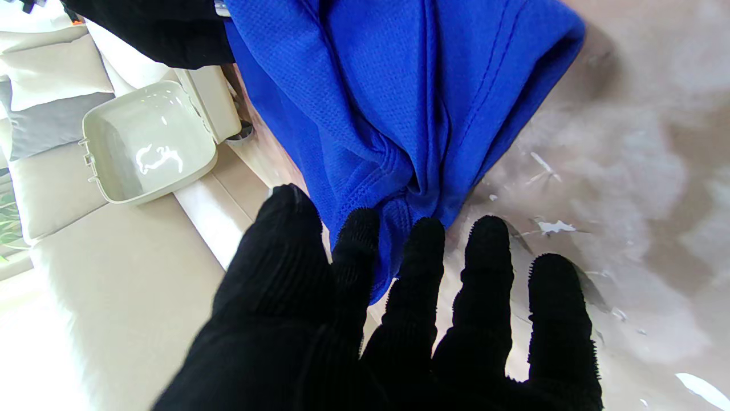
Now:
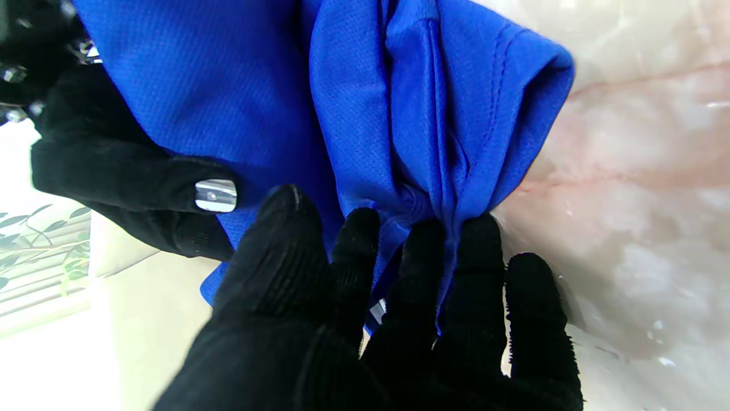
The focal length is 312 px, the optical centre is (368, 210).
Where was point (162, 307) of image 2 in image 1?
[112, 260]
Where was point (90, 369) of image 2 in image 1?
[46, 323]
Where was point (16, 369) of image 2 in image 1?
out of view
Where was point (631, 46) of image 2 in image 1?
out of view
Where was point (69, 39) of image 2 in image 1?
out of view
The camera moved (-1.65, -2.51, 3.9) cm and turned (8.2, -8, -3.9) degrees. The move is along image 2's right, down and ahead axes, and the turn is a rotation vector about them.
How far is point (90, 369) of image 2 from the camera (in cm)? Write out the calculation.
In image 1: (46, 323)
Lens distortion: too large to triangulate
Estimated depth ≈ 41.8 cm
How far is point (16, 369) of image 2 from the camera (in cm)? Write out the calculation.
In image 1: out of view, so can't triangulate
Estimated depth ≈ 43.3 cm
